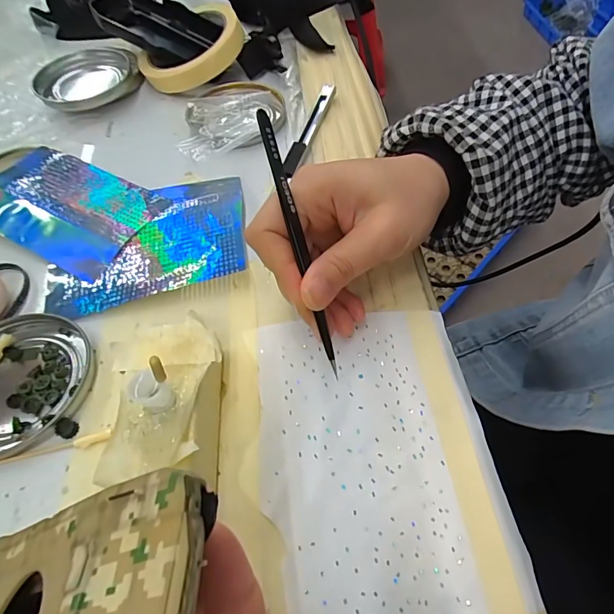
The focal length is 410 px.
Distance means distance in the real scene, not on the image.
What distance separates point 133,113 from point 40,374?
24.4 cm

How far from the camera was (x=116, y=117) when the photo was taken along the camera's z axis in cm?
38.0

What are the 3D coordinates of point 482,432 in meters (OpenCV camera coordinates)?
(0.089, 0.063, 0.194)

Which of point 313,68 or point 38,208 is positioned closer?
point 38,208

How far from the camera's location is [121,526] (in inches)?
3.56

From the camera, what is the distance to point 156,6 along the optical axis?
395 mm

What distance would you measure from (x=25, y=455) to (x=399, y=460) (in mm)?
181

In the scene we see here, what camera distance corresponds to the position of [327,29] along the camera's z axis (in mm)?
426

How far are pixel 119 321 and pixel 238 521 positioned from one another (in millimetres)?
135

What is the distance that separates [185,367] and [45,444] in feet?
0.279

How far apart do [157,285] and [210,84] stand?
0.213 m

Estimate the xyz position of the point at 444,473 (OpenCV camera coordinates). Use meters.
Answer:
(0.066, 0.078, 0.185)

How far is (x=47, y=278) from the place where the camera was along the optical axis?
288 mm

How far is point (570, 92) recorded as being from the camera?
282mm

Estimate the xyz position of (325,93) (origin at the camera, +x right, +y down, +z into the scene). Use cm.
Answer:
(1.9, -17.5, 33.9)

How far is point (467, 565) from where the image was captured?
16.3 centimetres

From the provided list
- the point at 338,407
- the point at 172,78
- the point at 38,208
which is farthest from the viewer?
the point at 172,78

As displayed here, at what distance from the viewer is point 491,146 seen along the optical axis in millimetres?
229

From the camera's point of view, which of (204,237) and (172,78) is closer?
(204,237)

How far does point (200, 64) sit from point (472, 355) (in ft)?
1.173

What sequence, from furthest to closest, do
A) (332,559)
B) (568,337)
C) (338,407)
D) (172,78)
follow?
(172,78), (568,337), (338,407), (332,559)

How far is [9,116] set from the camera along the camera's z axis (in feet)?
1.293

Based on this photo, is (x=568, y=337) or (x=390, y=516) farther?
(x=568, y=337)
